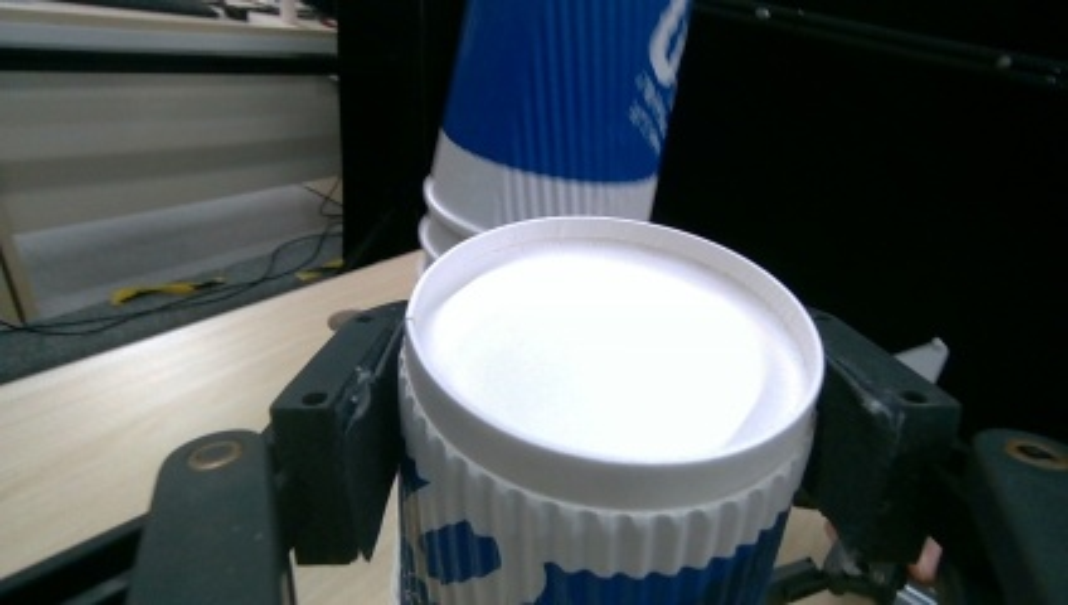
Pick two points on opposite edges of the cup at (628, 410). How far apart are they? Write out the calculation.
True span ≈ 5.3 cm
Endpoints: (401, 410), (812, 410)
Apparent span = 812 − 401 = 411 px
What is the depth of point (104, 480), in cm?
36.5
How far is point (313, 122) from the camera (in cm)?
187.2
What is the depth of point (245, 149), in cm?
170.7
